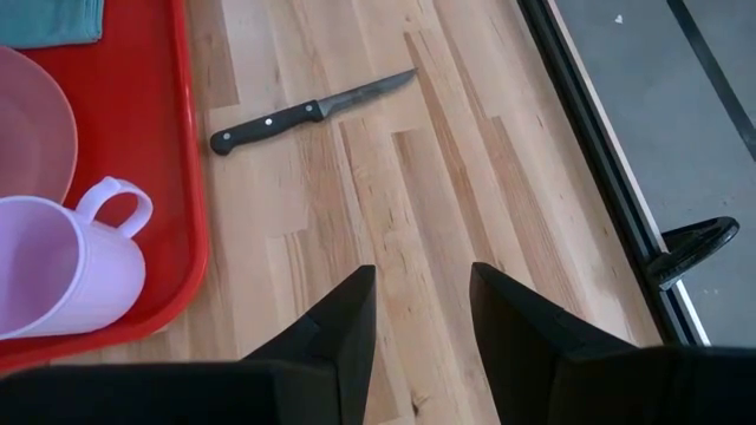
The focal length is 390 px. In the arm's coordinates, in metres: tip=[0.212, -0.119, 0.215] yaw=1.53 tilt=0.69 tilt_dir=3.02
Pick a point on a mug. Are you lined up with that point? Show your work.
Mug: pixel (77, 275)
Spot straight below the gripper: (380, 324)
Gap right in the image ≈ -0.186 m
Gap up in the image ≈ 0.020 m
Image right, in the arm's axes = (cos(yaw), sin(yaw)) = (cos(1.53), sin(1.53)) = (0.041, 0.999)
Image up, in the arm's axes = (-sin(yaw), cos(yaw)) = (-0.999, 0.041)
Move = gap right * image right + gap up * image up = -0.186 * (0.041, 0.999) + 0.020 * (-0.999, 0.041) = (-0.028, -0.185) m
Goal = tip + move = (0.212, -0.119) + (-0.028, -0.185) = (0.184, -0.304) m
Length of the move = sqrt((-0.028)^2 + (-0.185)^2) = 0.187 m
Lined up (within 0.02 m)? 0.187 >= 0.02, so no
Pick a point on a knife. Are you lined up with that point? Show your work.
Knife: pixel (313, 111)
Spot straight below the gripper: (380, 324)
Gap right in the image ≈ -0.065 m
Gap up in the image ≈ 0.191 m
Image right, in the arm's axes = (cos(yaw), sin(yaw)) = (cos(1.53), sin(1.53)) = (0.041, 0.999)
Image up, in the arm's axes = (-sin(yaw), cos(yaw)) = (-0.999, 0.041)
Move = gap right * image right + gap up * image up = -0.065 * (0.041, 0.999) + 0.191 * (-0.999, 0.041) = (-0.193, -0.057) m
Goal = tip + move = (0.212, -0.119) + (-0.193, -0.057) = (0.019, -0.176) m
Length of the move = sqrt((-0.193)^2 + (-0.057)^2) = 0.201 m
Lined up (within 0.02 m)? 0.201 >= 0.02, so no
